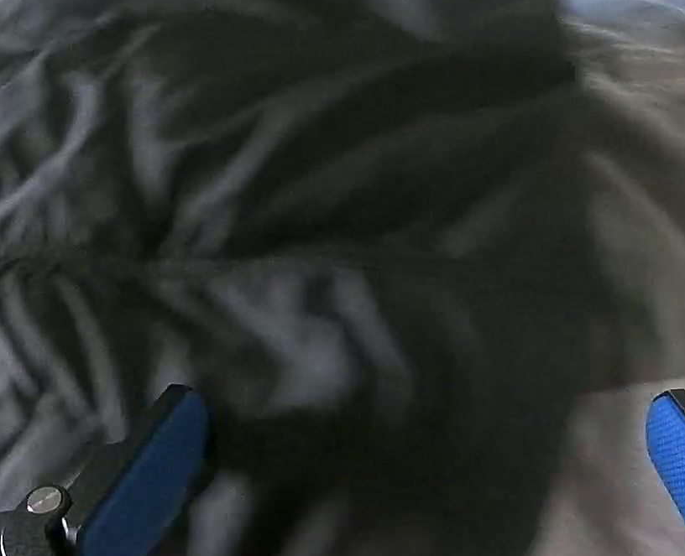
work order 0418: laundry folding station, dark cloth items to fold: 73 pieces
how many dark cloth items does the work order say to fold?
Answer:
it says to fold 73 pieces.
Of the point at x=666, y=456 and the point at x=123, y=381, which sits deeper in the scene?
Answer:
The point at x=123, y=381.
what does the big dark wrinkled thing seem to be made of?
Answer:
some kind of fabric
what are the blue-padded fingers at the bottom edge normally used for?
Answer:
gripping and picking things up
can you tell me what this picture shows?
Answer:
a close view of wrinkled dark fabric with a seam across it, lying over a lighter greyish surface, with two blue-padded gripper fingers at the lower edges.
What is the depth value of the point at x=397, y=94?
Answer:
6.1 in.
